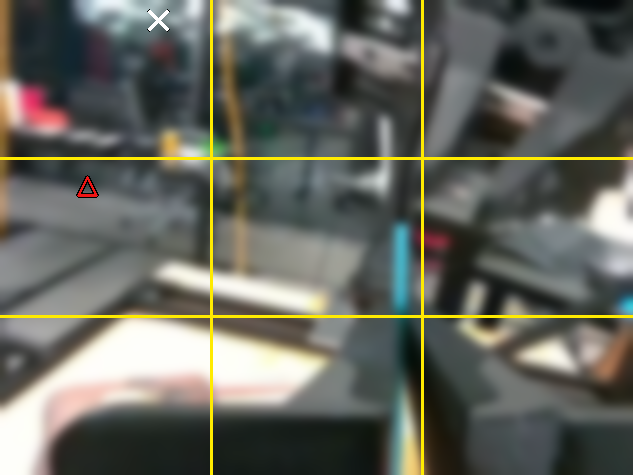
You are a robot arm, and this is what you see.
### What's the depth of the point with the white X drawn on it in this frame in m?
~3.47 m

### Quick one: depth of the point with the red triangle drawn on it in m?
~3.75 m

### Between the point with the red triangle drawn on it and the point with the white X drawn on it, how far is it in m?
~1.47 m

